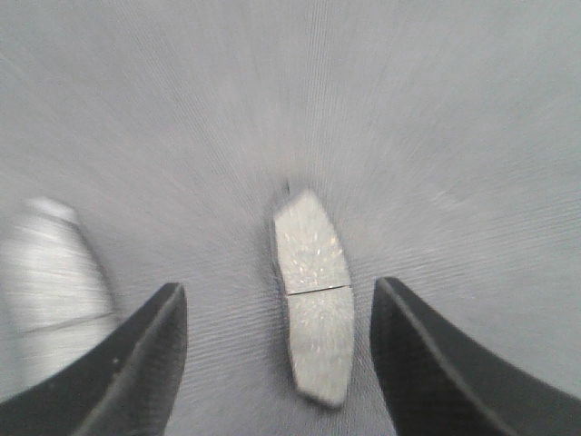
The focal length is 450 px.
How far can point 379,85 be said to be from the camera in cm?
27.1

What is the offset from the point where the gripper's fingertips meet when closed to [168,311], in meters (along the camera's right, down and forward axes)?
(-0.025, -0.005, -0.021)

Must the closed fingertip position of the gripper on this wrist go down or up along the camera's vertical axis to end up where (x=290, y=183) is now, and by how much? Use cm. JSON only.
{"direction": "up", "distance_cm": 3.9}

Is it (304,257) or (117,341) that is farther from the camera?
(304,257)

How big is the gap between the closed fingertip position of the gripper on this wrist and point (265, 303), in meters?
0.127

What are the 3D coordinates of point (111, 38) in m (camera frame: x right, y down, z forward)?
(-0.096, -0.092, 0.258)

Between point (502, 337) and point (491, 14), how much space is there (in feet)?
0.651

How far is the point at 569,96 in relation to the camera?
11.18 inches

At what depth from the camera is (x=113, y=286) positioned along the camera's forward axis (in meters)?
0.232

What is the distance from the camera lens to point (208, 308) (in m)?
0.241

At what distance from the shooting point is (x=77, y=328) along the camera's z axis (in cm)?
22.1

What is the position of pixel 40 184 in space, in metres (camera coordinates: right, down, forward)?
(-0.127, -0.008, 0.241)

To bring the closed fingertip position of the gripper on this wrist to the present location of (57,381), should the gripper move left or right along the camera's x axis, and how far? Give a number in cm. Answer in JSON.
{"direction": "left", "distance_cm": 3.6}

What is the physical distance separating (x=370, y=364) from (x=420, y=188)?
0.339ft

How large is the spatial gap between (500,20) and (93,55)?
0.818 feet

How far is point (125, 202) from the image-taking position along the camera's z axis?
24.4 centimetres

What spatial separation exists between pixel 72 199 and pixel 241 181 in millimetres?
90

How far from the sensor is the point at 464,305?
256mm

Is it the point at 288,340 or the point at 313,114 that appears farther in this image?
the point at 313,114

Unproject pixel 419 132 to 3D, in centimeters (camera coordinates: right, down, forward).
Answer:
(8.4, -4.0, 26.9)

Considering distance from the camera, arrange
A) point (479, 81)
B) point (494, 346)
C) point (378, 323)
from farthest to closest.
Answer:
point (479, 81) > point (494, 346) > point (378, 323)

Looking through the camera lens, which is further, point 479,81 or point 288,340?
point 479,81

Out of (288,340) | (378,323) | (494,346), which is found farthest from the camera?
(494,346)

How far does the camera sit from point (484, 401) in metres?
0.067

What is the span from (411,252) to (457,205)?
1.55 inches

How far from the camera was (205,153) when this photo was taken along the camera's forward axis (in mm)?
253

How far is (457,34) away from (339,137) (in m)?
0.103
